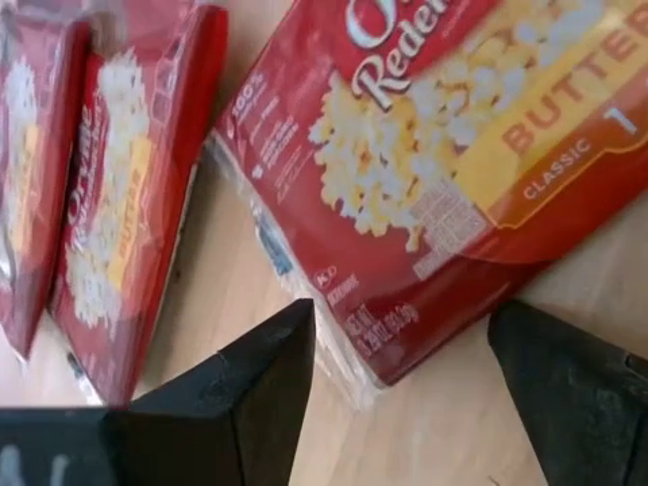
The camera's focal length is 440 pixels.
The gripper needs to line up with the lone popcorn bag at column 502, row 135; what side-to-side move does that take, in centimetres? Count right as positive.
1.6
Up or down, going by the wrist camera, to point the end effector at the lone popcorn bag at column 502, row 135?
up
